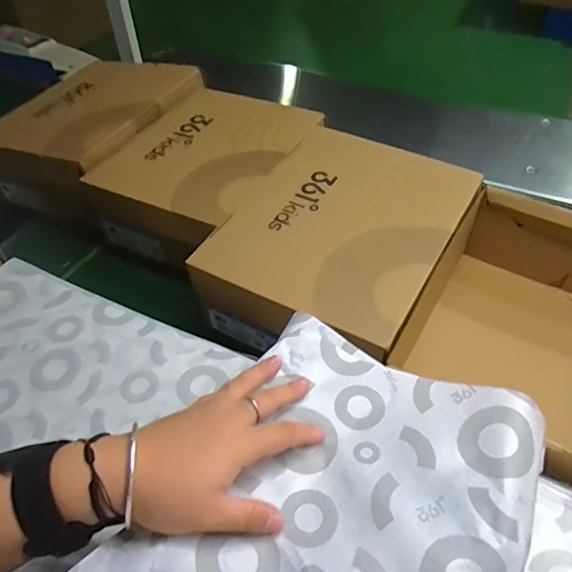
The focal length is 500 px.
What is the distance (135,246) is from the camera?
2.340ft

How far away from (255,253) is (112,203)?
0.23 meters

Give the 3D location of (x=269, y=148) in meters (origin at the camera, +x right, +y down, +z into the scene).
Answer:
(-0.023, -0.193, 0.705)

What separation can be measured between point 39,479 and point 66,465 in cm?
1.6

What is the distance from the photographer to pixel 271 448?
1.033 ft

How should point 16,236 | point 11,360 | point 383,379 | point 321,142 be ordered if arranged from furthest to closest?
point 16,236 → point 321,142 → point 11,360 → point 383,379

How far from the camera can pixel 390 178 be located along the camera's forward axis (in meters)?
0.63

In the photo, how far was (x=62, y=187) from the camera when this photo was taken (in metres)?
0.69

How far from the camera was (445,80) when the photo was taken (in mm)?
2119

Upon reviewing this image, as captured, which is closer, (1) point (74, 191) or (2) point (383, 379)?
(2) point (383, 379)

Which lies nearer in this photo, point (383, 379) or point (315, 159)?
point (383, 379)

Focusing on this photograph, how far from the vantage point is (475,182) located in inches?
24.65

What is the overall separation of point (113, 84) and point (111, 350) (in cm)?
50.6

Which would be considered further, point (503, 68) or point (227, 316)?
point (503, 68)

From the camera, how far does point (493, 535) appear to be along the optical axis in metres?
0.28

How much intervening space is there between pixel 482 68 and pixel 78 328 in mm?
2067

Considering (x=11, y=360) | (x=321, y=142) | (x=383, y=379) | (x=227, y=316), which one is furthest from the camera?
(x=321, y=142)

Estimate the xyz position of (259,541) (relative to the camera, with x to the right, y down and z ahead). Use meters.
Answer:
(-0.016, 0.152, 0.299)

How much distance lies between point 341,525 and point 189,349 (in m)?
0.25

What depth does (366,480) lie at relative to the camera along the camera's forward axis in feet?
1.07

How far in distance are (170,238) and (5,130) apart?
303 mm

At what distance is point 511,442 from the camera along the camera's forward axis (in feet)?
1.04

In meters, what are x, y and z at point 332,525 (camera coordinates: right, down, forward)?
(0.028, 0.147, 0.307)
